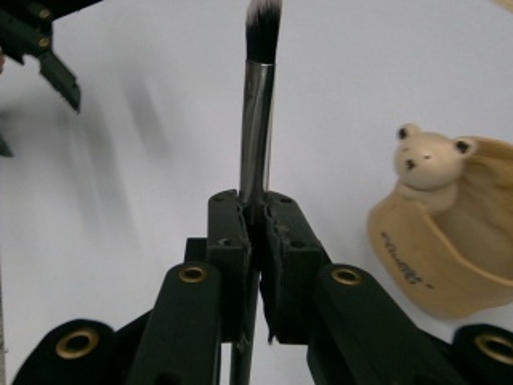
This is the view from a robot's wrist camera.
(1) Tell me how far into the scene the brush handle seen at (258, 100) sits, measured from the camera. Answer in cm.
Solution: ~8.2 centimeters.
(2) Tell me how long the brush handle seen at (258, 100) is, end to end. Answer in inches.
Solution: ~1.6 inches.
